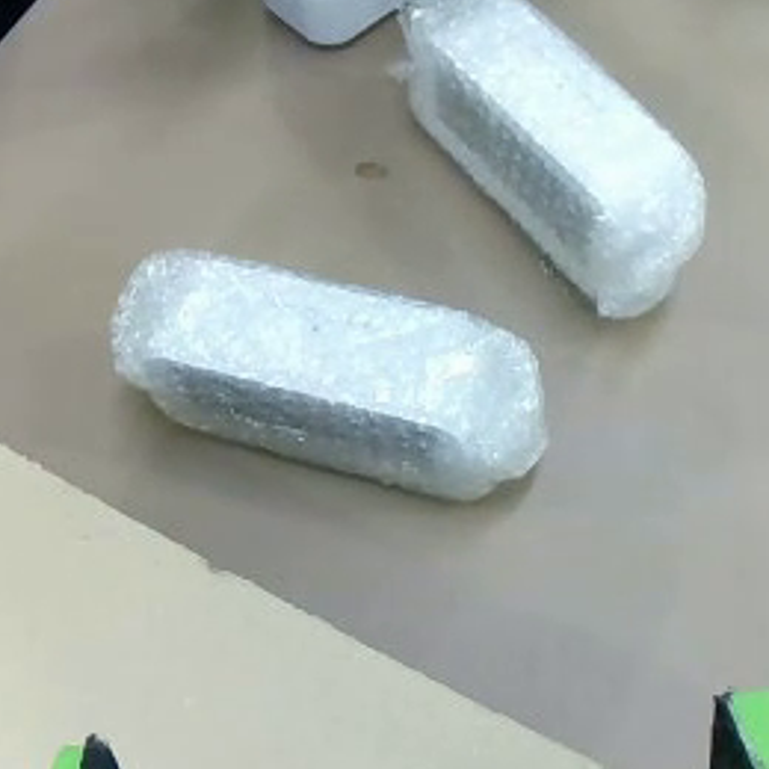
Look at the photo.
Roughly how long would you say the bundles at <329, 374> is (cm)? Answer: 17.7 centimeters
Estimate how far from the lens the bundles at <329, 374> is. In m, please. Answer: 0.401 meters
